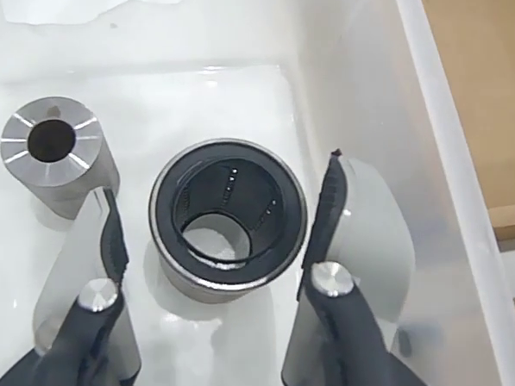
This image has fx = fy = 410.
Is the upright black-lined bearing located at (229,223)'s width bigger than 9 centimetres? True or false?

false

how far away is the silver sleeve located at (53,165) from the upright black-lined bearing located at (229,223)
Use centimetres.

7.8

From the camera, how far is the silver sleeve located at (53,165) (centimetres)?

15.4

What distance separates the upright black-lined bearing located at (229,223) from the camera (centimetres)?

18.9

